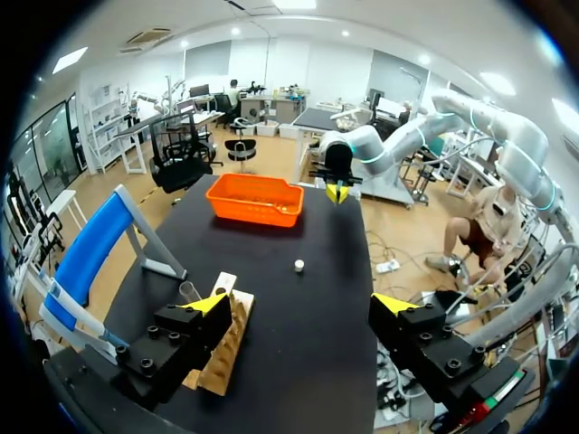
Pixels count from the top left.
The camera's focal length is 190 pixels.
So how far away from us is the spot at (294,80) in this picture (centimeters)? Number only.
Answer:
371.9
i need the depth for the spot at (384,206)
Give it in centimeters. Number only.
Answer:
212.3
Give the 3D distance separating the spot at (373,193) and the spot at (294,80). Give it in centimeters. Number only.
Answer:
372.4
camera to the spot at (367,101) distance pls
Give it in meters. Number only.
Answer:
3.893
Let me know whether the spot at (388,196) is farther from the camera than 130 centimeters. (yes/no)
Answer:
yes
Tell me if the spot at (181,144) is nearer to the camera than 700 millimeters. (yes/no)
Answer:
no
